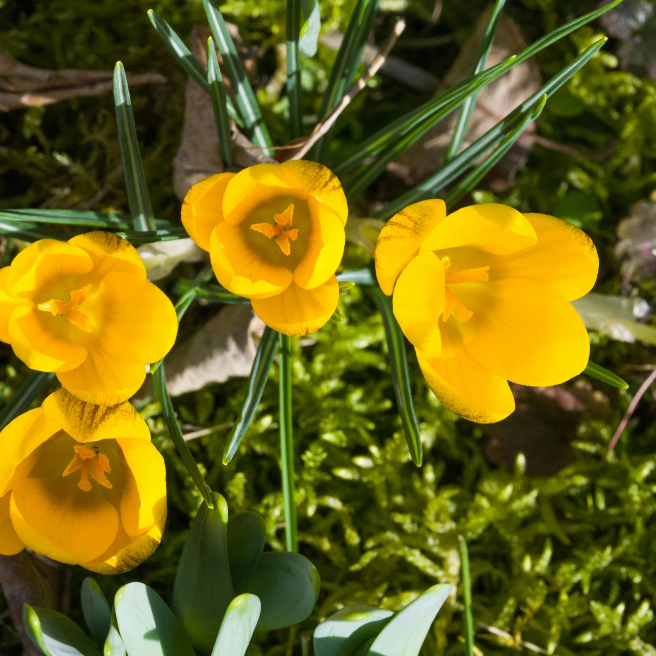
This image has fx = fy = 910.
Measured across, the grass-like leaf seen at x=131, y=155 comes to 4mm.
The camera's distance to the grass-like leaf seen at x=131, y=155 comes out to 199mm.
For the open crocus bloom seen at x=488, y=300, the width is 48mm.
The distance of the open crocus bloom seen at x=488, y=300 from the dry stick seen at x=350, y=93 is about 57mm.
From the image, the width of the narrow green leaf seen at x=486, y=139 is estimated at 4mm.
